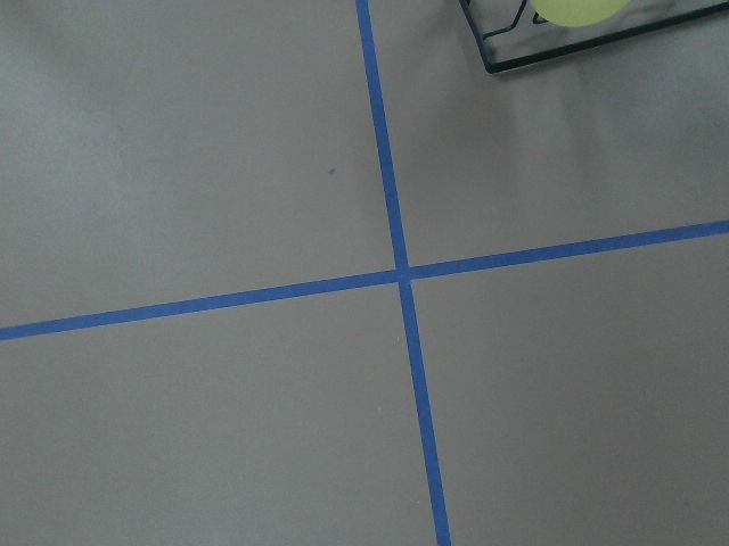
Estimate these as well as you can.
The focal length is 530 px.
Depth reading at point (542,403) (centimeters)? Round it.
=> 40
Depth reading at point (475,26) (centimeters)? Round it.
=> 42
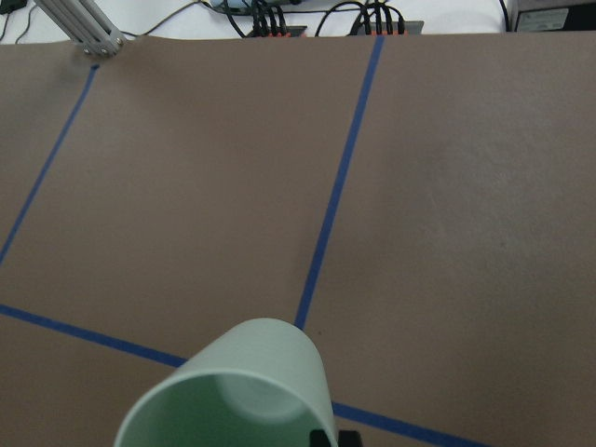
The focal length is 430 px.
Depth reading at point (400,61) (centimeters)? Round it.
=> 47
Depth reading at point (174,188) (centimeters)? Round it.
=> 49
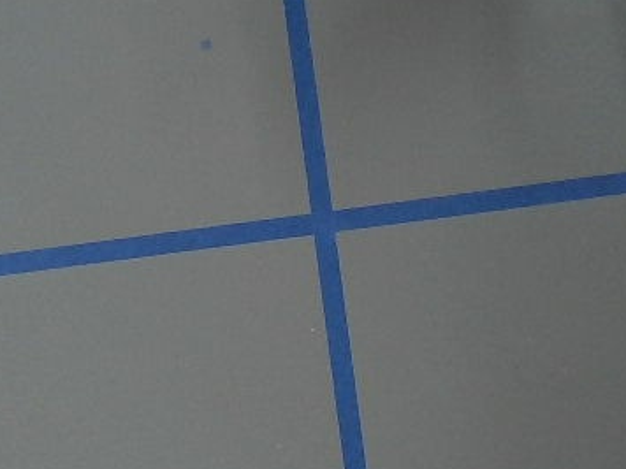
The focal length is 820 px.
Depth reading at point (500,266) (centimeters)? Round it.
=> 38
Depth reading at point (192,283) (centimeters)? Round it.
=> 38
